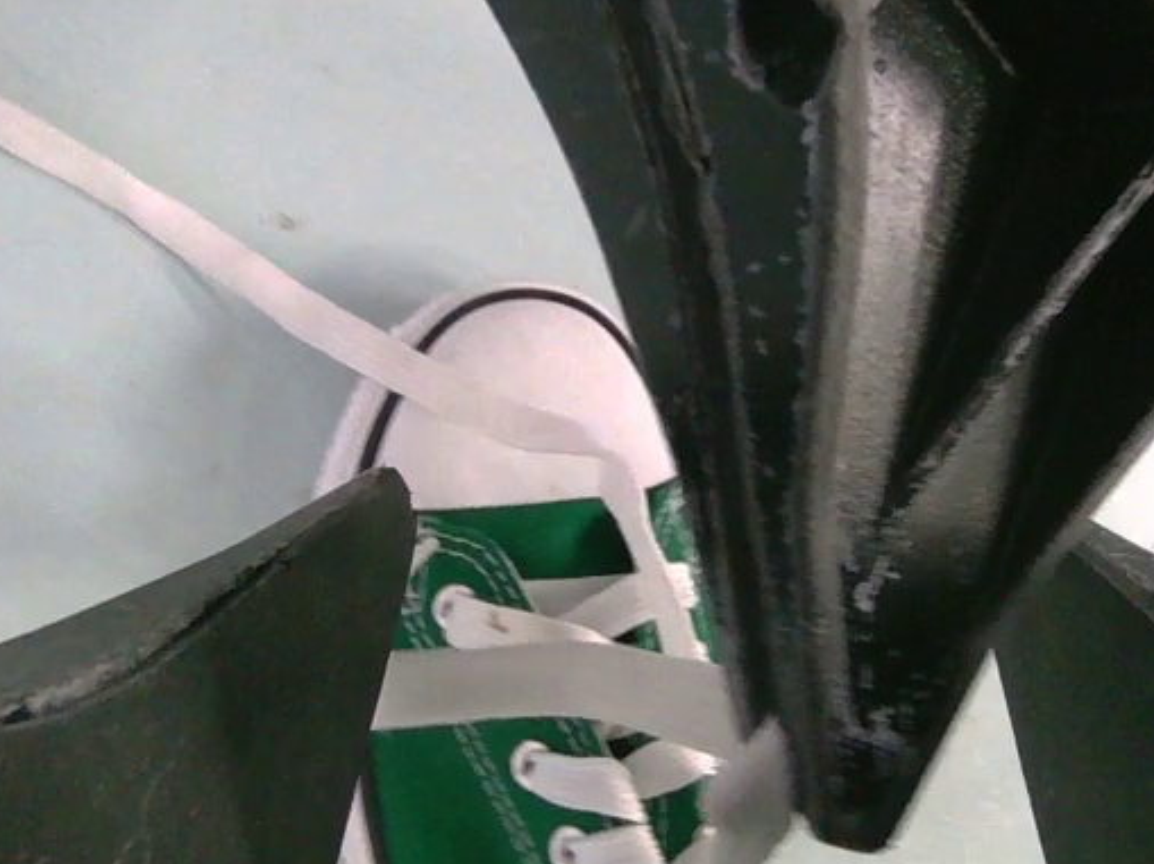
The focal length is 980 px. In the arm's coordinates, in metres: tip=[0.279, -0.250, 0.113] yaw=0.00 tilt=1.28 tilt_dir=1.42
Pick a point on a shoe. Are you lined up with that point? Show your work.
Shoe: at (581, 812)
Going straight down, the gripper lands at: (682, 494)
Error right in the image ≈ 0.006 m (measured in the arm's xy plane; from this camera angle, the point appears left of the landing spot)
Error up in the image ≈ -0.048 m
Image right, in the arm's axes = (cos(yaw), sin(yaw)) = (cos(0.00), sin(0.00)) = (1.000, 0.000)
Image up, in the arm's axes = (-sin(yaw), cos(yaw)) = (0.000, 1.000)
Move = error right · image right + error up · image up = 0.006 · (1.000, 0.000) + (-0.048) · (0.000, 1.000) = (0.006, -0.048) m
Goal = tip + move = (0.279, -0.250) + (0.006, -0.048) = (0.285, -0.298) m
Length of the move = √(0.006² + (-0.048)²) = 0.048 m
Lined up (within 0.02 m)? 0.048 ≥ 0.02, so no
